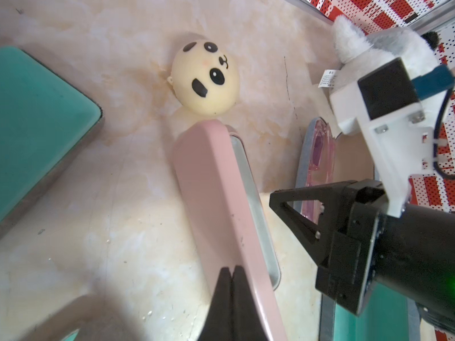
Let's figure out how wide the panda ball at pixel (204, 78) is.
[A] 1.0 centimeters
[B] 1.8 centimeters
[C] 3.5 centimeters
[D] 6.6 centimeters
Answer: D
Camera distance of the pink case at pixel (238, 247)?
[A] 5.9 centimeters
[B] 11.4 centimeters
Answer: B
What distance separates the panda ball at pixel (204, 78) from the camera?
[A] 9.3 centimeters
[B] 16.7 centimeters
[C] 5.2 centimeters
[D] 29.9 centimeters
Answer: B
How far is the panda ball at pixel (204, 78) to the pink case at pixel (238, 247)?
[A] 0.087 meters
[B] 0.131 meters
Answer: B
